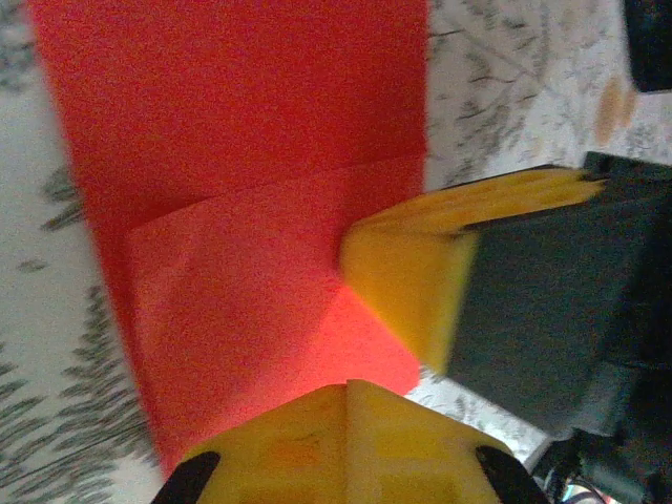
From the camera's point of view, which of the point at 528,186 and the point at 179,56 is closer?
the point at 179,56

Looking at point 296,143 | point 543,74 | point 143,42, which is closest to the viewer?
point 143,42

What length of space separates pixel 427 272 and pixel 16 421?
3.24 inches

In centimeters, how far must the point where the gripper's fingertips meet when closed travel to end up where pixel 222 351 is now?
3.2

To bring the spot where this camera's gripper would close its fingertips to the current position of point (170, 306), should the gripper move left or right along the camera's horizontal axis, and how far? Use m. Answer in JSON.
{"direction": "left", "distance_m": 0.037}

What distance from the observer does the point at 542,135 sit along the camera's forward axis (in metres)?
0.19

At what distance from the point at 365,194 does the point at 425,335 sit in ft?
0.14

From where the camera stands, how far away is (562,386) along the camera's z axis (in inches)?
3.58

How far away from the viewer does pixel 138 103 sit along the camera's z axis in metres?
0.07

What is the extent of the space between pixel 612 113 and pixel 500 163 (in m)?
0.14

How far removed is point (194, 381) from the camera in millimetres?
94

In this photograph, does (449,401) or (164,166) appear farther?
(449,401)

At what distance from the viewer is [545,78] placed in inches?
6.91

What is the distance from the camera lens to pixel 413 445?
0.07m

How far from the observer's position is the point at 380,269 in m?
0.10

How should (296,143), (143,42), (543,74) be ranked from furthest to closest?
(543,74) → (296,143) → (143,42)

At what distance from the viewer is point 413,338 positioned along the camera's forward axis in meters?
0.10

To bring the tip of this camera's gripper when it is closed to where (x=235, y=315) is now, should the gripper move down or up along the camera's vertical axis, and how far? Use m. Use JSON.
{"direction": "up", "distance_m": 0.019}

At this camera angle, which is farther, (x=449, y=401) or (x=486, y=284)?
(x=449, y=401)

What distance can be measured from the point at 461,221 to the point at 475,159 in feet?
0.23

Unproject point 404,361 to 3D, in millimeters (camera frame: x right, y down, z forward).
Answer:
(25, 41, 155)

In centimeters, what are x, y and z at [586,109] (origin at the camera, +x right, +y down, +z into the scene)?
(13.2, -7.7, 21.7)

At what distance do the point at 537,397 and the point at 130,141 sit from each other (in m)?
0.10

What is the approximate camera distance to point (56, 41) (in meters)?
0.06

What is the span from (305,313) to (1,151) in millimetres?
73

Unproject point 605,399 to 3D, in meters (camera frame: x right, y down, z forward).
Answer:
(0.062, 0.034, 0.094)

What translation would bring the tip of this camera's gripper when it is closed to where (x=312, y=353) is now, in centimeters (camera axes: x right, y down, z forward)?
(-1.0, -0.5, 2.4)
